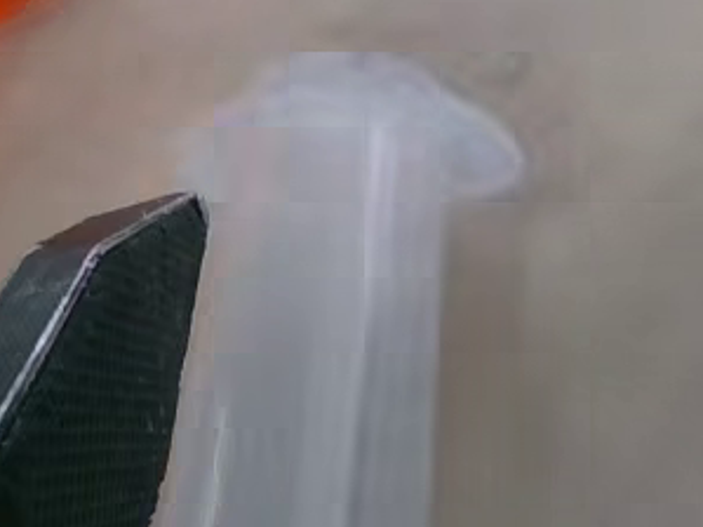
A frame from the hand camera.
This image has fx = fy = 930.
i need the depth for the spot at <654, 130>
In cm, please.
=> Around 14.1 centimetres.
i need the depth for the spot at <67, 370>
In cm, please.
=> Around 7.0 centimetres.
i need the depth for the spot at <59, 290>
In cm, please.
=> Around 7.4 centimetres.
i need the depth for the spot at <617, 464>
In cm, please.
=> Around 11.8 centimetres.
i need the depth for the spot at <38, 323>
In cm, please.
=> Around 7.1 centimetres.
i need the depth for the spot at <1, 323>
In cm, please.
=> Around 7.3 centimetres.
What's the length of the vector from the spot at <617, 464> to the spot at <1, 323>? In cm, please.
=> Around 7.8 centimetres.
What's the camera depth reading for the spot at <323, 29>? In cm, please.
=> Around 16.3 centimetres.
